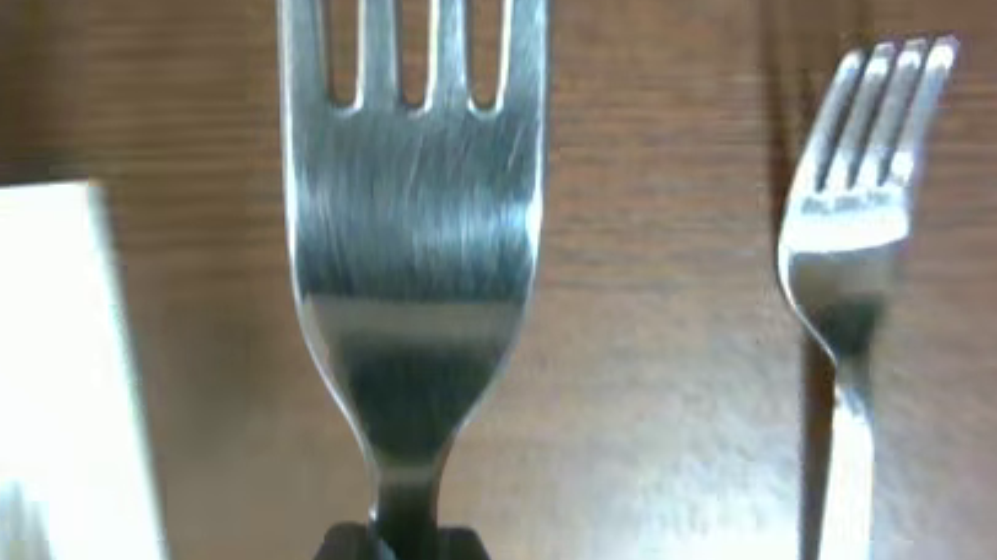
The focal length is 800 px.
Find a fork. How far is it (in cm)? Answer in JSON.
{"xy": [411, 178], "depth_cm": 8.3}
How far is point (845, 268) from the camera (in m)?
0.177
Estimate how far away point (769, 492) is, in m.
0.192
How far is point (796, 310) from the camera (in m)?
0.180
